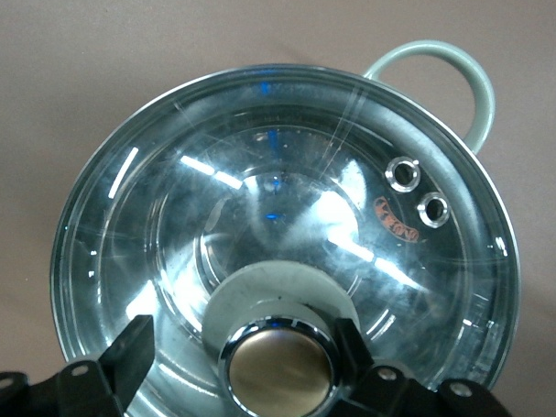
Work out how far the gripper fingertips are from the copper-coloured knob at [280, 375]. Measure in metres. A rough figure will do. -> Around 0.04 m.
